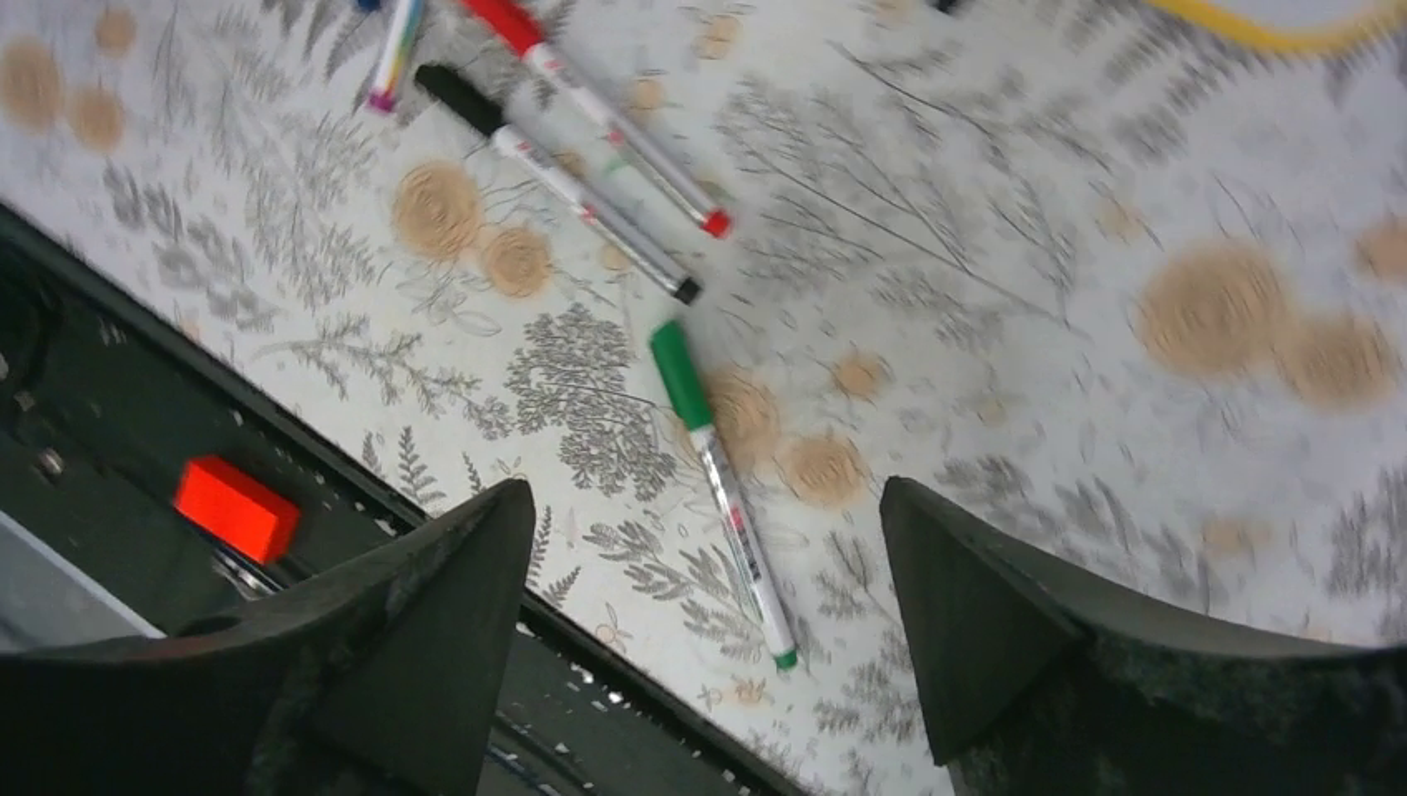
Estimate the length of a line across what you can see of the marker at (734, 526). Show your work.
Actual size ≈ 14.0 cm
Edges: (662, 326), (786, 669)
Size in pixels = sqrt((786 - 662)^2 + (669 - 326)^2) = 365 px
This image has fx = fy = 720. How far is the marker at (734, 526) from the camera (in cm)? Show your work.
Depth = focal length * actual size / size in pixels = 720 * 14.0 / 365 = 27.6 cm
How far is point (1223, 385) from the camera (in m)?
0.24
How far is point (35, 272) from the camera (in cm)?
33.8
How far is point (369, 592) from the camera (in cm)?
8.5
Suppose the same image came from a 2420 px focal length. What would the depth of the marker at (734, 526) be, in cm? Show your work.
Depth = focal length * actual size / size in pixels = 2420 * 14.0 / 365 = 92.8 cm
